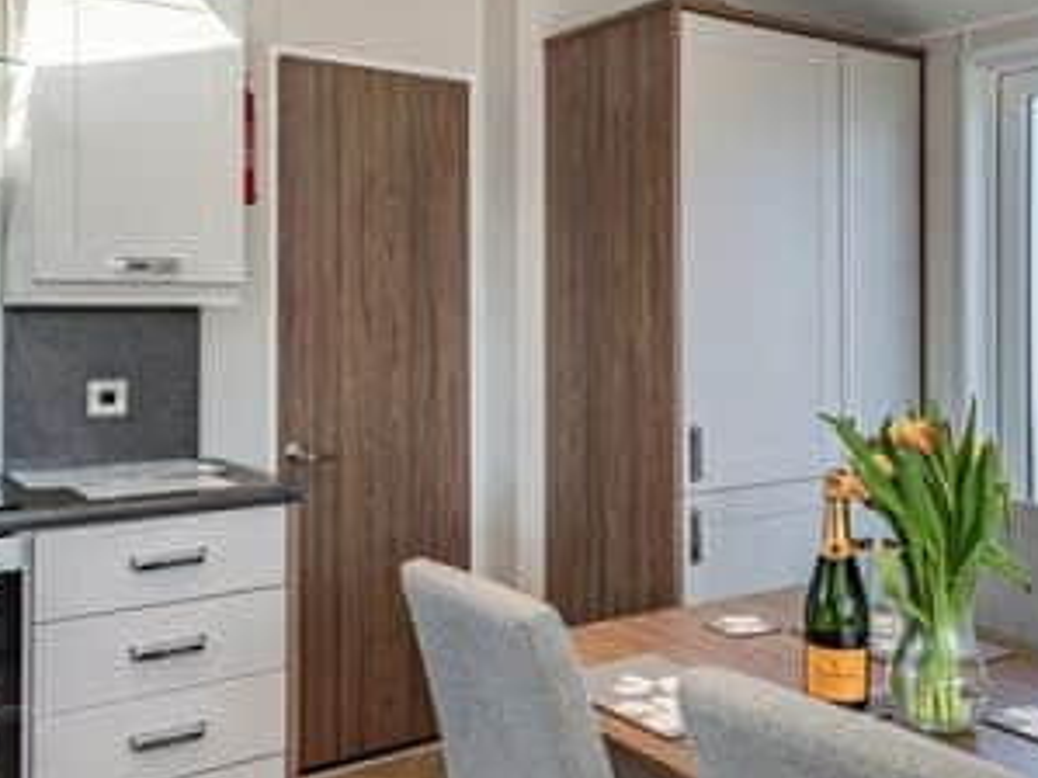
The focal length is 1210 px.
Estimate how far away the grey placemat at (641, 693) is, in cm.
183.3
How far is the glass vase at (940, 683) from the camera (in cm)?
165.2
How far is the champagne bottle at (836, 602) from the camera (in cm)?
173.5
